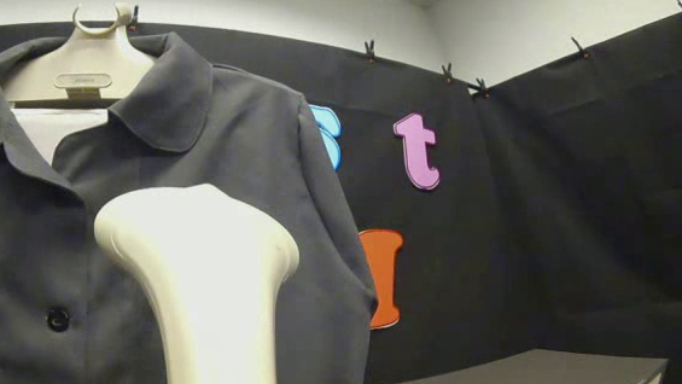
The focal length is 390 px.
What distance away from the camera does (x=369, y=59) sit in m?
1.451

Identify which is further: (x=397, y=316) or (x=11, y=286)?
(x=397, y=316)

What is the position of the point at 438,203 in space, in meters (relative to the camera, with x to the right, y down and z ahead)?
(0.355, 0.039, 1.371)

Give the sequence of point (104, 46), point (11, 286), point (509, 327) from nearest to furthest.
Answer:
point (11, 286) → point (104, 46) → point (509, 327)

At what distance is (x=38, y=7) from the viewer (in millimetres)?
1282

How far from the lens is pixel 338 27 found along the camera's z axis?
226.0cm

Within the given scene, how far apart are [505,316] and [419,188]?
69.7 centimetres

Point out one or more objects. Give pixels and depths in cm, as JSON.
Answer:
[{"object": "garment steamer", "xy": [213, 370], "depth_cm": 10.2}]

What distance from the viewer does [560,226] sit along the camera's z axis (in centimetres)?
133.7

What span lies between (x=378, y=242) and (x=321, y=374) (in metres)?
0.938

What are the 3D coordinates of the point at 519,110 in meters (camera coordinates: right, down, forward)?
(0.824, -0.422, 1.569)

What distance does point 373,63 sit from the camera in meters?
1.451

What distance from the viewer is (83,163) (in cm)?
23.2

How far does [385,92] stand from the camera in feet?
4.636

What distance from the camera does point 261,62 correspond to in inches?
46.33

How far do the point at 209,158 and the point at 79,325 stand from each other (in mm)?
173

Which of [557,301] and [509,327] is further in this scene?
[509,327]

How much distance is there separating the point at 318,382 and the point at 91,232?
20.6 centimetres
